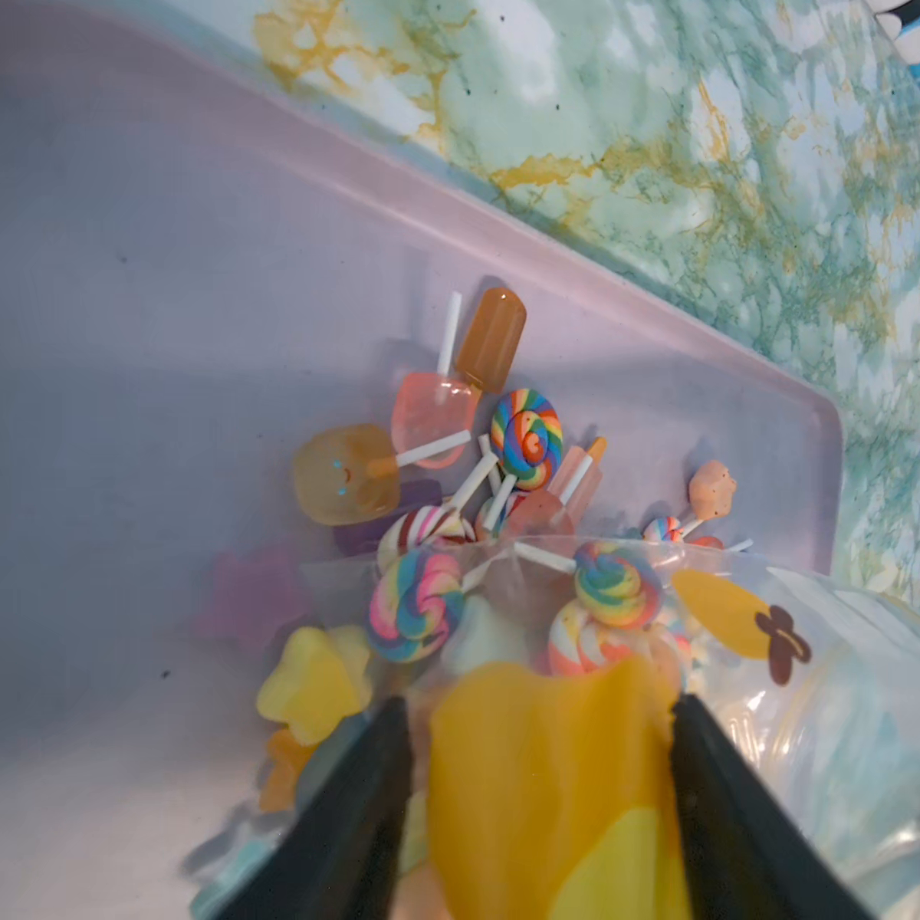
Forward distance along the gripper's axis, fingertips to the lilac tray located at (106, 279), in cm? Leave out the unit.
3.8
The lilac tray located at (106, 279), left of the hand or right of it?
left
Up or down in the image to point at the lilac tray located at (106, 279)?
up
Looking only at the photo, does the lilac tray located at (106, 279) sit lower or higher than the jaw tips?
higher
